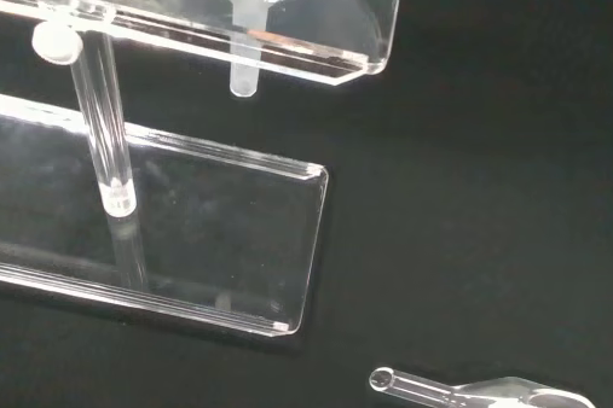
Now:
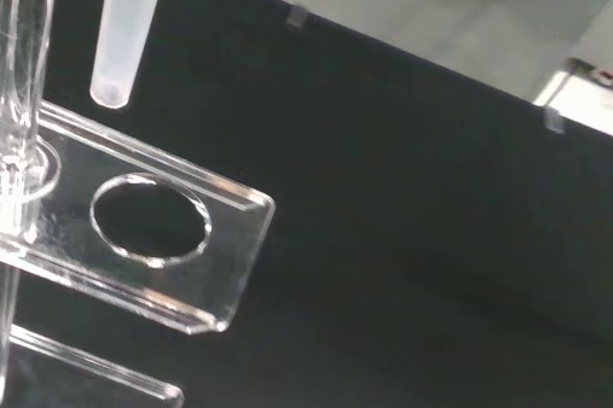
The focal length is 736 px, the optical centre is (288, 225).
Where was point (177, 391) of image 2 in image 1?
[320, 169]
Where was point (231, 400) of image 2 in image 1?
[384, 168]
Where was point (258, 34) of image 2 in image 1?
out of view
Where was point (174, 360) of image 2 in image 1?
[311, 135]
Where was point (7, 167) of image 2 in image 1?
out of view
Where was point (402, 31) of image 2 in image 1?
out of view
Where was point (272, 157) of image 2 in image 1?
out of view
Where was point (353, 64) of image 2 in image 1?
out of view
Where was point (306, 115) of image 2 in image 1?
out of view
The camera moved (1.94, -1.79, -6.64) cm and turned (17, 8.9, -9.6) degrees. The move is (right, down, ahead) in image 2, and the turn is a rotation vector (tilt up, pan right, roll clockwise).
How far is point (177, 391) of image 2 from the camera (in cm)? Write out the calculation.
Same point in image 1: (320, 169)
Lens distortion: small
Without the rotation = (320, 169) rotated by (-17, -8.9, 9.6) degrees = (195, 386)
Shift in x = 195 - 177 = 18 px
Pixels from centre = 195 - 288 = -93 px
Depth = (focal length * move right - pixels from centre * move ahead) / shift = (736 * 1.94 - (-93) * (-6.64)) / 18 = (1427.84 - 617.52) / 18 = 810.32 / 18 = 45.0 cm
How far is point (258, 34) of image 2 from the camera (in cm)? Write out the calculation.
Same point in image 1: out of view, so can't triangulate
Depth: about 75.5 cm
